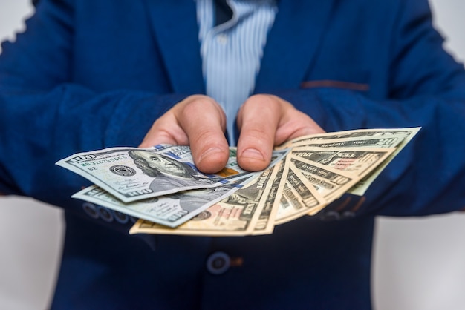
The estimated depth of the us dollar bill at <150, 171> from the camera is 41.6 cm.
Out of the point at <316, 257> and the fan of banknotes, closest to the camera is the fan of banknotes.
The depth of the point at <137, 254> is 50.3 cm.
The photo places the point at <25, 96> at a depth of 50.1 cm.
The depth of the point at <131, 35> is 57.6 cm.
The direct distance between the us dollar bill at <150, 171> and the fan of banknotes at <235, 187> works out to 5.5 cm.
